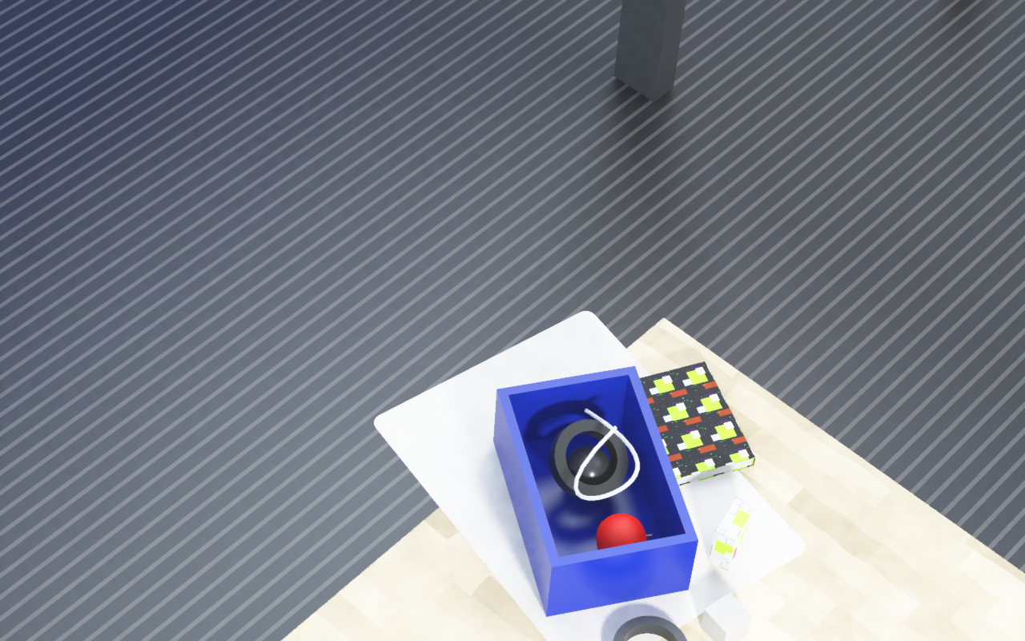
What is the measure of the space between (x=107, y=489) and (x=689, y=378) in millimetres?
1297

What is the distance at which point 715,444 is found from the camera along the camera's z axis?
9.827 ft

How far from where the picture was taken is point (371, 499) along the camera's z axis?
3.877m

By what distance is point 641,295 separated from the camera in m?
4.228

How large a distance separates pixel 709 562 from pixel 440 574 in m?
0.370

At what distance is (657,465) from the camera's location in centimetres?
286.6

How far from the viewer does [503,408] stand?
113.90 inches

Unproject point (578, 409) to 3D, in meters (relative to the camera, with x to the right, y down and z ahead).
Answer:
(0.093, 0.126, 2.976)

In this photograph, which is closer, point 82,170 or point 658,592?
point 658,592

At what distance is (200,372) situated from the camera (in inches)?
159.37

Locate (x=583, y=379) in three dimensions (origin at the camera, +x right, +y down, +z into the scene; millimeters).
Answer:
(99, 82, 2932)

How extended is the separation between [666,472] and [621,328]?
4.415ft

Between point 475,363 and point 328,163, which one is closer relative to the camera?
point 475,363

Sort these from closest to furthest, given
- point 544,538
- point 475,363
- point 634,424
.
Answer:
point 544,538
point 634,424
point 475,363

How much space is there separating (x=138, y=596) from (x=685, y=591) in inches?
49.16

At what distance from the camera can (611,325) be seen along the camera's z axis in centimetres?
417.3

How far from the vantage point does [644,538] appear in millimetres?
2840
